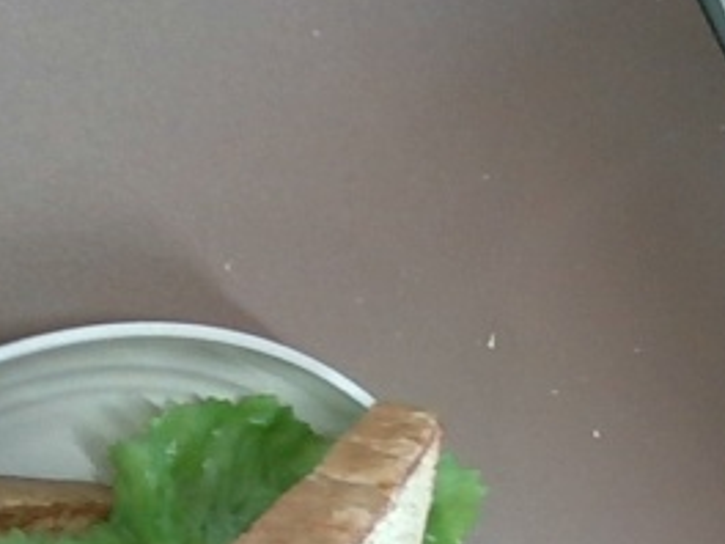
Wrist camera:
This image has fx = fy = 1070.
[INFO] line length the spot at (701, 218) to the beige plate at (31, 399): 22.6 centimetres
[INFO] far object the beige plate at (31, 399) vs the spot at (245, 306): the spot at (245, 306)
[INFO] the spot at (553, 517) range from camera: 34.3 centimetres
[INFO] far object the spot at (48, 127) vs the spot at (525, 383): the spot at (525, 383)
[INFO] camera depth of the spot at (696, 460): 37.6 centimetres
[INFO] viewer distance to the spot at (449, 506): 27.4 centimetres
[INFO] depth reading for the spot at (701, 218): 35.5 centimetres
